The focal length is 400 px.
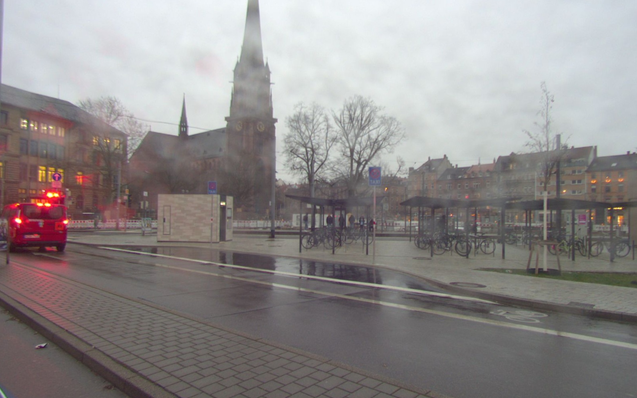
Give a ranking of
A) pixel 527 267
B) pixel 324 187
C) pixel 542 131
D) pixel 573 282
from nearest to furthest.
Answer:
1. pixel 573 282
2. pixel 542 131
3. pixel 527 267
4. pixel 324 187

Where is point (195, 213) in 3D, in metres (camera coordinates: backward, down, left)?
(-23.45, 0.86, 7.18)

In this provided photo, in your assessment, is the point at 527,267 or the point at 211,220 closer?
the point at 527,267

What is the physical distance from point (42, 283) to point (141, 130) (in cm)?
6674

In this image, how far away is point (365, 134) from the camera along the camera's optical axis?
63070 millimetres

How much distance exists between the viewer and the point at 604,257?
17783mm

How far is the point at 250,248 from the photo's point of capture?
66.9 ft

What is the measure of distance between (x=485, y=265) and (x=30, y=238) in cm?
1793

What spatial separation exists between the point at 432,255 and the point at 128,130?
6358 cm

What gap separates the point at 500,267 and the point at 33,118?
83.7m

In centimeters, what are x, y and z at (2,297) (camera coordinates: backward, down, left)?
(-664, 159, 522)

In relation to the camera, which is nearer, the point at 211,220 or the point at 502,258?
the point at 502,258

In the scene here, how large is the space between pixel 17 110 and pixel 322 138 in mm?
52203

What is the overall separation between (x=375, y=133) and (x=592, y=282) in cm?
5309

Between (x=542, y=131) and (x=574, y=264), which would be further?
(x=574, y=264)

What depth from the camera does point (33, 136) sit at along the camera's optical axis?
72.6 m

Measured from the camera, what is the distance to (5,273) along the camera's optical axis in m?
9.44

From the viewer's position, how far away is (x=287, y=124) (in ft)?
215

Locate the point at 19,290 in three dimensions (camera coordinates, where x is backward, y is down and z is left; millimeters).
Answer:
(-7225, 1604, 5379)

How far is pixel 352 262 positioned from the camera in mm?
13978

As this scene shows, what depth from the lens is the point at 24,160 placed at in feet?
233

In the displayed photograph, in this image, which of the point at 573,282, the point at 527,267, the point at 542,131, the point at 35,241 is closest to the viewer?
the point at 573,282

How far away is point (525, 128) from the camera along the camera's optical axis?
501 inches
